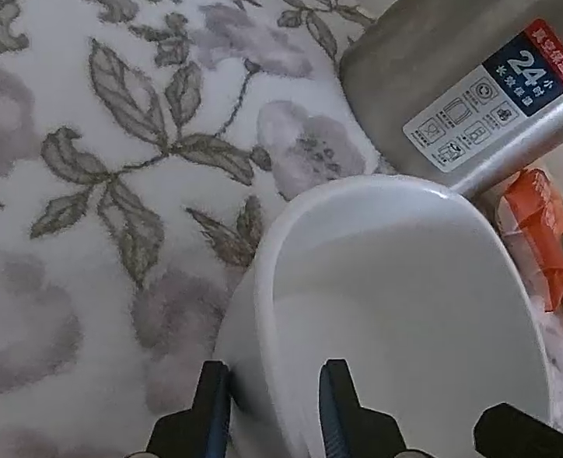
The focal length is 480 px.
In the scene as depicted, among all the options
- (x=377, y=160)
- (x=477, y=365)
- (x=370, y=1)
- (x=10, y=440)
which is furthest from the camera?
(x=370, y=1)

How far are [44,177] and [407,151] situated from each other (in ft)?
0.599

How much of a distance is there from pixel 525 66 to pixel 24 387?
23.4 cm

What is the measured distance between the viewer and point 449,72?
0.215m

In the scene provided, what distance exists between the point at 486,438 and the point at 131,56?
202 mm

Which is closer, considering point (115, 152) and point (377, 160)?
point (115, 152)

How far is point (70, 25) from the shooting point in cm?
18.1

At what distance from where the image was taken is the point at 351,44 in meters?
0.301

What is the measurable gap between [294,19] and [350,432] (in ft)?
0.841

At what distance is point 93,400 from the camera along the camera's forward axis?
12.5 cm

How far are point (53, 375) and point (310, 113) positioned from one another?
17.5cm

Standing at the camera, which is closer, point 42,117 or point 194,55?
point 42,117

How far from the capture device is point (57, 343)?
0.127 meters

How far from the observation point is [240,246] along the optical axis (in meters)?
0.179

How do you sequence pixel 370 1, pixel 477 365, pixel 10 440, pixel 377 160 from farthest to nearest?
pixel 370 1 → pixel 377 160 → pixel 477 365 → pixel 10 440

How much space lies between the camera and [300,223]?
0.117 metres

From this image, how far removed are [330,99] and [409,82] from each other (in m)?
0.046

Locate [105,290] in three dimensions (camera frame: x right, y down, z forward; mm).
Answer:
(-55, 19, 142)

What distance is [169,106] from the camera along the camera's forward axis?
191 millimetres

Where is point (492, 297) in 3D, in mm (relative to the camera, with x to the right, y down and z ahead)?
(74, 23, 154)

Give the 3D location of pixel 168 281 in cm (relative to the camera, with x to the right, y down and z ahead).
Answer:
(-3.8, 1.8, 15.7)

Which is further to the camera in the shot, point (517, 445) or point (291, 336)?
point (291, 336)

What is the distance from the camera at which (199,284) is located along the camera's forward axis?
163mm
